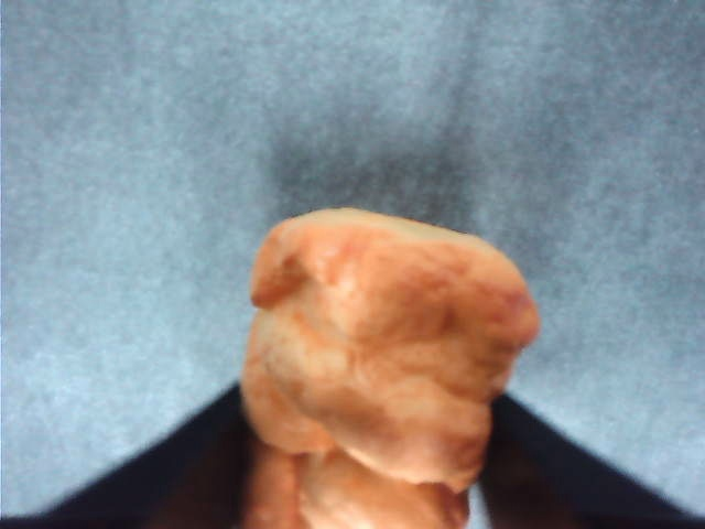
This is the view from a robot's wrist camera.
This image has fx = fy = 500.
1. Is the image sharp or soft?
Soft and slightly blurry
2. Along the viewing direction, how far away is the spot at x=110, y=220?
I'd say 13.5 cm.
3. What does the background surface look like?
Plain, mottled blue-grey surface
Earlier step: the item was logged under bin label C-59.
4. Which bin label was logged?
C-59
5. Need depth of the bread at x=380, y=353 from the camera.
7.6 cm.
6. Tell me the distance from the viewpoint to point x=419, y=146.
12.0 cm.
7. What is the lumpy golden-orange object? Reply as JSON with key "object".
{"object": "bread"}
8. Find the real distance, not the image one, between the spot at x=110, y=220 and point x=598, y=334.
They're about 13.1 cm apart.
